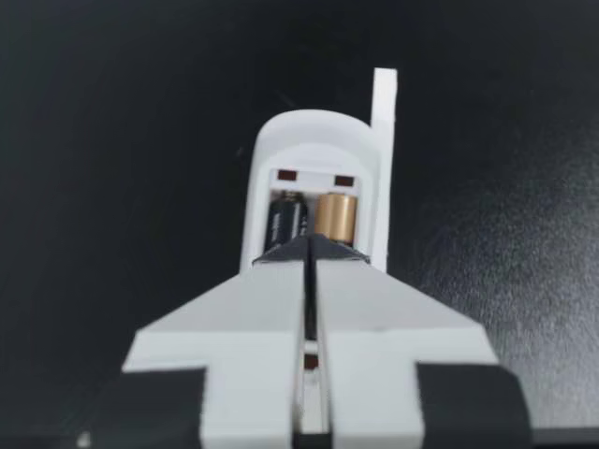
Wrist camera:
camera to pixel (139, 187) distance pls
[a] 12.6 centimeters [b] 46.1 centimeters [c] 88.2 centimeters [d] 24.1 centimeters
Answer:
[d]
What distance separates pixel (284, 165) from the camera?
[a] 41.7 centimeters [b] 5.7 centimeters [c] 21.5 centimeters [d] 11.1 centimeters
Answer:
[c]
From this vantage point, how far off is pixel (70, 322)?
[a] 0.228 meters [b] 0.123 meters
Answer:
[a]
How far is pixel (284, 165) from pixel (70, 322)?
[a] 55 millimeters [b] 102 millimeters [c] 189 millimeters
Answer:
[b]
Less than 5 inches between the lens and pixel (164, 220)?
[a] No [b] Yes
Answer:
[a]
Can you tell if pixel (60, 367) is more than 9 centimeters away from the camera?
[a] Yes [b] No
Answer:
[a]
